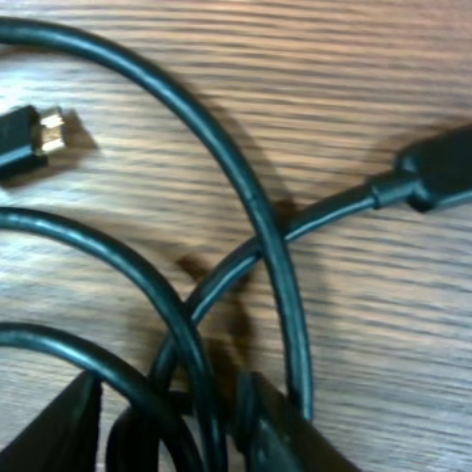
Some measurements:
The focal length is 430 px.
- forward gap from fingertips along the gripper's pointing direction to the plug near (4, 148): 0.023 meters
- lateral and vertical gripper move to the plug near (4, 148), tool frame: 0.038 meters to the left; 0.049 meters up
